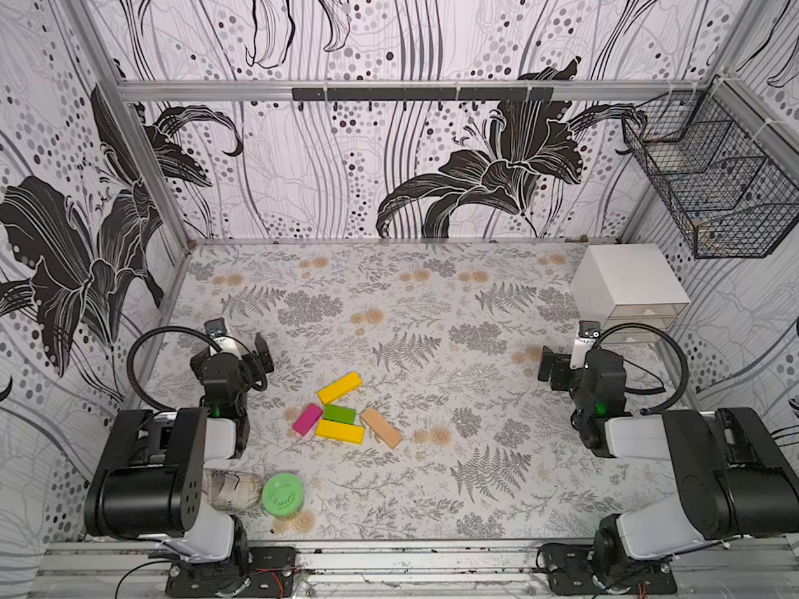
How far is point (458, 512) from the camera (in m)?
0.813
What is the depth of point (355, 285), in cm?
115.0
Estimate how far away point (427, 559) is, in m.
0.770
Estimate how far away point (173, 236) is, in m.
1.211
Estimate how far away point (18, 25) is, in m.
0.706
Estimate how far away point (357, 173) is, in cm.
112.1
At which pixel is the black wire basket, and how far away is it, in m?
(723, 174), 0.908 m
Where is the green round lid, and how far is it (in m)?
(282, 494), 0.791 m
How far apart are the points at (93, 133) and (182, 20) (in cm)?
27.2
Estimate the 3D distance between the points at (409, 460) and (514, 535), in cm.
21.4
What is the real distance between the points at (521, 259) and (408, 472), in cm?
61.8
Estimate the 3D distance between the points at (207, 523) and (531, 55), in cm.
96.2
